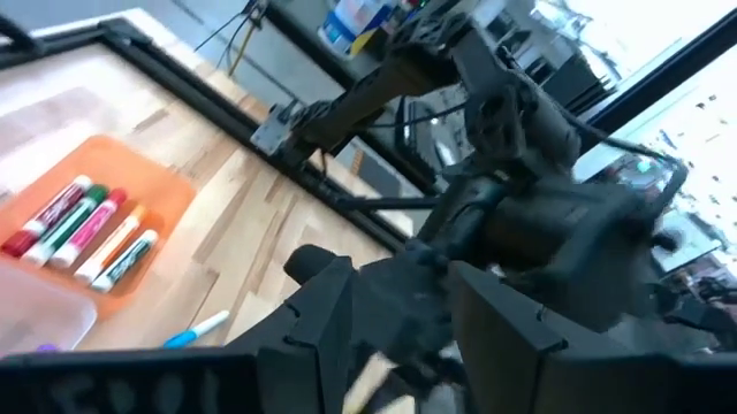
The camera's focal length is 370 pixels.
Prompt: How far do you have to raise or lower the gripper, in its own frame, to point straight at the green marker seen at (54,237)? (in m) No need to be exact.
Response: Down 0.10 meters.

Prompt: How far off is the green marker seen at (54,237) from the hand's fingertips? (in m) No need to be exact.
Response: About 0.42 meters.

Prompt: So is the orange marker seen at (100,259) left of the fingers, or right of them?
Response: Left.

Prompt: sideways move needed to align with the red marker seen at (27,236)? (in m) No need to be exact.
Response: Left 0.35 meters.

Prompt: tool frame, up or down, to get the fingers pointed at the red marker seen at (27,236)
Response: Down.

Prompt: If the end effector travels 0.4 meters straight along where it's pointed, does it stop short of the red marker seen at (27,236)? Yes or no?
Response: No.

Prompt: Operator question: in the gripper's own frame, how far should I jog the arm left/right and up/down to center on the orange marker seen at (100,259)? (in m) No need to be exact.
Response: Left 0.30 meters; down 0.13 meters.

